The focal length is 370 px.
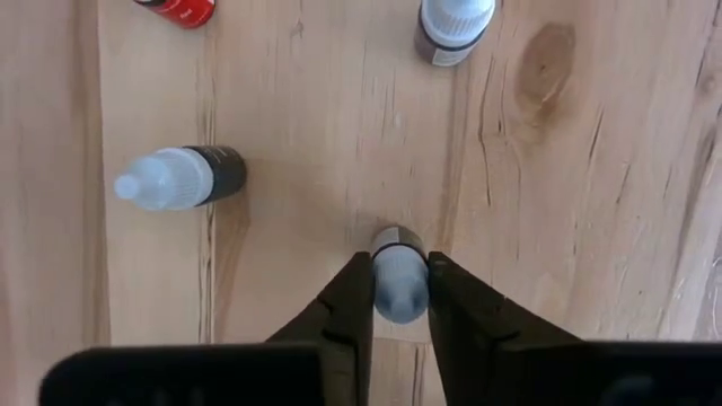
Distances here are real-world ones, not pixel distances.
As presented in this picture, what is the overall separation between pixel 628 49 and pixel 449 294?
10.2cm

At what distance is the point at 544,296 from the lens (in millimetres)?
130

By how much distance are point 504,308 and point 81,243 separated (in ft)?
0.51

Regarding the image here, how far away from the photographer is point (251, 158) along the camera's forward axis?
13.2 centimetres

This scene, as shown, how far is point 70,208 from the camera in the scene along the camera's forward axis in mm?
141

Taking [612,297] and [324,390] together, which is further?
[612,297]

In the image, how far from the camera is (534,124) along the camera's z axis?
12.2cm

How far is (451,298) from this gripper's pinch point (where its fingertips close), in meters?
0.03

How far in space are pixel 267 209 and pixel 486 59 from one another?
9.1 centimetres

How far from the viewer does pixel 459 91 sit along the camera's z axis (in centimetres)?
12.2

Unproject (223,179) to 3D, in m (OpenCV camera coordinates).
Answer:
(-0.046, -0.008, 0.117)

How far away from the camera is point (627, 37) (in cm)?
11.5

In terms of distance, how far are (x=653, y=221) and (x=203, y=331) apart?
169 mm

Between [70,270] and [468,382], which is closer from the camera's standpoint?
[468,382]

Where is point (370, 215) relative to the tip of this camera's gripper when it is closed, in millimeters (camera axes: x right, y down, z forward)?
(-9, -14, 22)

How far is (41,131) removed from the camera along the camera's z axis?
0.449ft

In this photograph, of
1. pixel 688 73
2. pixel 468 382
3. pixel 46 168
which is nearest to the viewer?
pixel 468 382

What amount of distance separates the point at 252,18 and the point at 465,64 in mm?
74

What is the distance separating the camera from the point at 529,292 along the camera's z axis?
13.1 cm

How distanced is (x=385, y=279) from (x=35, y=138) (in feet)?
0.47

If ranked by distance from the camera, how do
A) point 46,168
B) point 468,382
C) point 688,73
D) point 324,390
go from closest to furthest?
point 324,390 → point 468,382 → point 688,73 → point 46,168

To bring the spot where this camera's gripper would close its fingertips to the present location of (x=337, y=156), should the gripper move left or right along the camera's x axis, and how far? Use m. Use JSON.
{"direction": "left", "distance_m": 0.021}

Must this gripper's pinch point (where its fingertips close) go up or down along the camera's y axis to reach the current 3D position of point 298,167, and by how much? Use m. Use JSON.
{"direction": "up", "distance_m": 0.032}

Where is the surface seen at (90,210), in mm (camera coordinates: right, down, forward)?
(-107, 2, 140)

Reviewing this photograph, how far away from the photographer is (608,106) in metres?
0.12

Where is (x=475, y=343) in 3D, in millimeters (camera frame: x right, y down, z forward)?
(19, 25, 65)

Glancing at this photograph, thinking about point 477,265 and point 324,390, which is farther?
point 477,265
